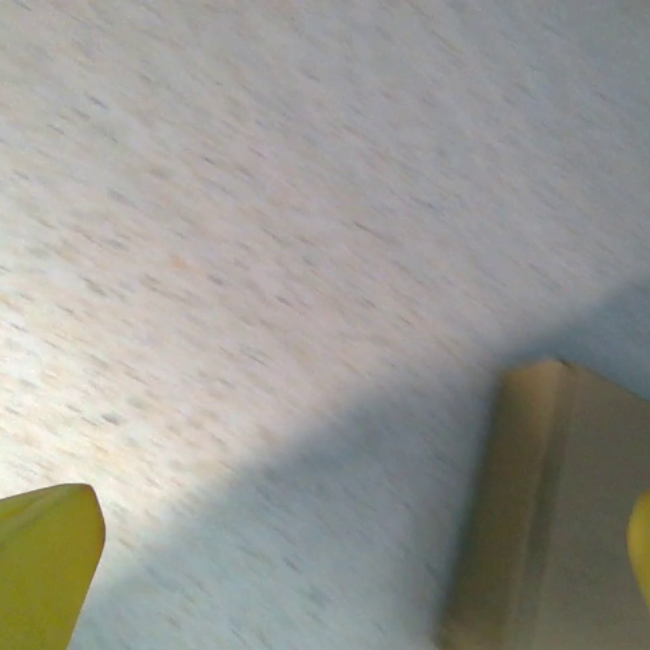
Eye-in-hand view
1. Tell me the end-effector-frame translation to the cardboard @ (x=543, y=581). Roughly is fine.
right: 3 inches, down: 6 inches, forward: 4 inches
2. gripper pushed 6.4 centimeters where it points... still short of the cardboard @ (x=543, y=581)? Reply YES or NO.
YES
